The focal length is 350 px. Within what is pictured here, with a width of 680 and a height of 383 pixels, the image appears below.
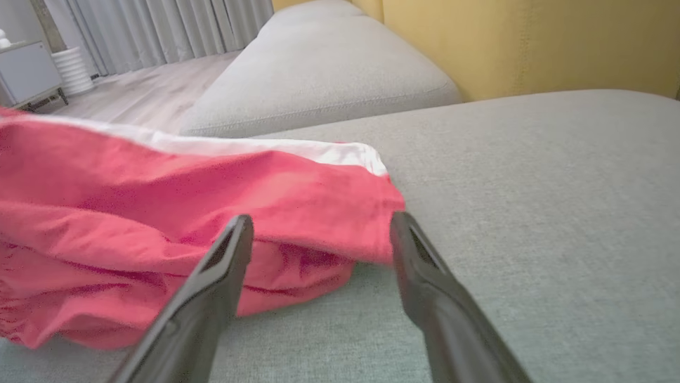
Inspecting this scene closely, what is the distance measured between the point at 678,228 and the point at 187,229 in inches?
11.84

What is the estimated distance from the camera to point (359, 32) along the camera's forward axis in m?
1.029

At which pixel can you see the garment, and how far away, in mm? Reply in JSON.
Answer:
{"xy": [147, 211], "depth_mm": 213}

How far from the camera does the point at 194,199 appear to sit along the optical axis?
0.220m

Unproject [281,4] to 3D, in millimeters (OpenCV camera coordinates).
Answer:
(-470, -1493, 2748)

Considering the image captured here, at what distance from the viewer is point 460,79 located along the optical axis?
2.383 feet

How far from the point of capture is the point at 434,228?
0.234m

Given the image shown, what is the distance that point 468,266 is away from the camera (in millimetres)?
206

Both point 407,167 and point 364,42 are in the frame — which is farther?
point 364,42

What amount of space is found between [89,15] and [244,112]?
147.53 inches

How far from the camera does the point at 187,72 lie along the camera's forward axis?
2856mm

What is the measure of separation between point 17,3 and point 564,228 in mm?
3871

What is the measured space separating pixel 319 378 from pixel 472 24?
2.221 feet

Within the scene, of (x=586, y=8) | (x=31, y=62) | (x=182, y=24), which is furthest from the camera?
(x=182, y=24)

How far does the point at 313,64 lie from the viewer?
2.509 ft

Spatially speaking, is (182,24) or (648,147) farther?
(182,24)

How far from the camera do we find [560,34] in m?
0.523

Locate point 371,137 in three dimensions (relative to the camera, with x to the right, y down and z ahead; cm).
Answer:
(3.3, -5.7, 37.1)
